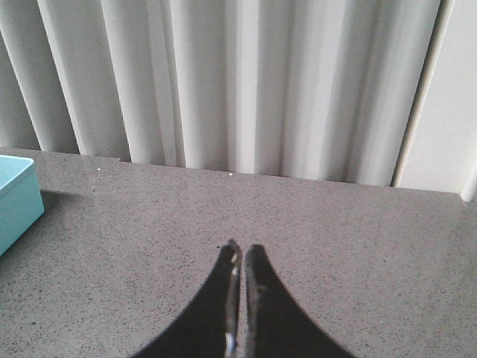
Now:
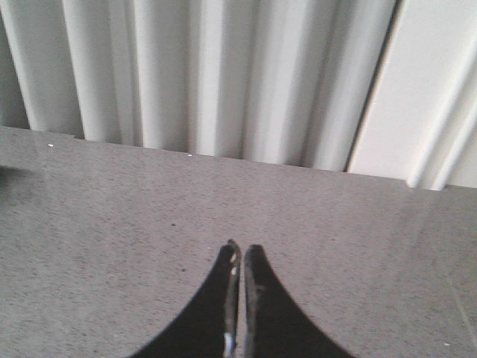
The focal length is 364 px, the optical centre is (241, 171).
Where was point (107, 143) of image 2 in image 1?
[151, 165]
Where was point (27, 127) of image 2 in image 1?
[77, 152]
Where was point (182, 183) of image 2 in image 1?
[225, 203]
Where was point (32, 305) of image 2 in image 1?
[88, 331]
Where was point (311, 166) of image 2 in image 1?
[355, 182]
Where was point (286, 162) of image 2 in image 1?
[329, 179]
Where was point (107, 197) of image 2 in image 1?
[154, 219]
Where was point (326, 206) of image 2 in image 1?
[374, 224]
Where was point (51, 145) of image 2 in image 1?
[99, 168]
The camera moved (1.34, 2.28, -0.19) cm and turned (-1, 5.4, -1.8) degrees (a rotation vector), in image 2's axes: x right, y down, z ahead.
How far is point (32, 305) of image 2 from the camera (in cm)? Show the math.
In image 1: (88, 331)
Lens distortion: small
With the camera's turn undone = (88, 331) rotated by (1, -5.4, 1.8) degrees = (42, 325)
Parallax in y = 325 − 305 = 20 px
Pixels from centre = 325 − 171 = 154 px
Depth = (focal length × move down − pixels from centre × move ahead) ÷ parallax = (364 × 2.28 − 154 × (-0.19)) ÷ 20 = (829.92 − (-29.26)) ÷ 20 = 859.18 ÷ 20 = 43.0 cm
